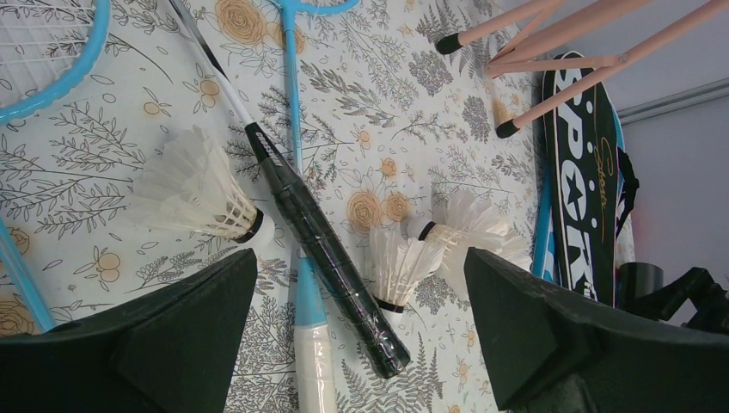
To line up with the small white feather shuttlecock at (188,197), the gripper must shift left.
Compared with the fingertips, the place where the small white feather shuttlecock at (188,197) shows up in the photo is higher.
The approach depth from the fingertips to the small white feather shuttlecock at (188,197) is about 4 centimetres.
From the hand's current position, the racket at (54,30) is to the left.
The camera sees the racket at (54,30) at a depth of 21 centimetres.
